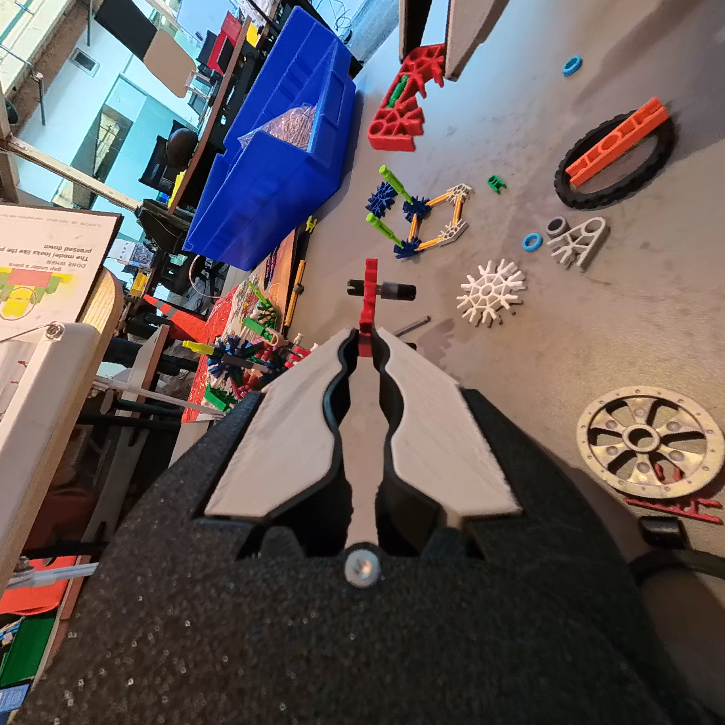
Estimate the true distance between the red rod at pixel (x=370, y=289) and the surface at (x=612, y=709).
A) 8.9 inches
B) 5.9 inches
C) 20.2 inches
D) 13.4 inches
B) 5.9 inches

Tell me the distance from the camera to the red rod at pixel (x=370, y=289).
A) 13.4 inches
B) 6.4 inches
B) 6.4 inches

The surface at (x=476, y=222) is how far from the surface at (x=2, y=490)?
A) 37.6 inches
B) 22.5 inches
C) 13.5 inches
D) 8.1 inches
C) 13.5 inches

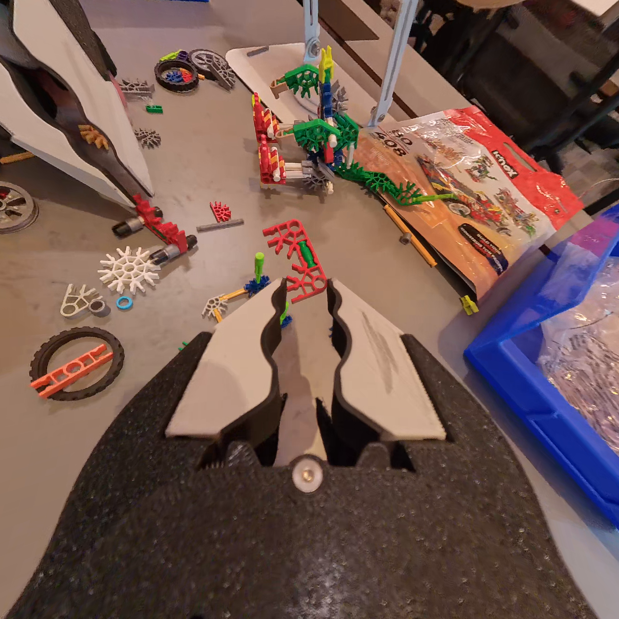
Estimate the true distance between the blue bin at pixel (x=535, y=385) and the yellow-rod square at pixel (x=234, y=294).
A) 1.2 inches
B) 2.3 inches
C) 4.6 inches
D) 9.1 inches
D) 9.1 inches

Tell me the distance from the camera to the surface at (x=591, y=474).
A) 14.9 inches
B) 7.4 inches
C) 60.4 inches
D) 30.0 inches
B) 7.4 inches

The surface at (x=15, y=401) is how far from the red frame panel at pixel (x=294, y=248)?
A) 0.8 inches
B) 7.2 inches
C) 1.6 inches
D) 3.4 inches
B) 7.2 inches

